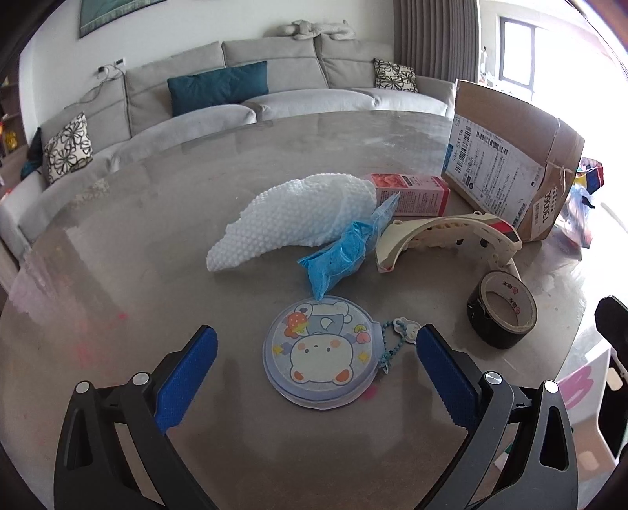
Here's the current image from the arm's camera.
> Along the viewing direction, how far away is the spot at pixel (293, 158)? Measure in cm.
30.9
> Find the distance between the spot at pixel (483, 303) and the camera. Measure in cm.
11.2
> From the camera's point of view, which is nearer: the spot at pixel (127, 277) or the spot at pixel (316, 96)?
spot at pixel (127, 277)
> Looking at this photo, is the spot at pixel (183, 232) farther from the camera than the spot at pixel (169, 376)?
yes
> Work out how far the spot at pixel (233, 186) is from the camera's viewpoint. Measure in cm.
26.1
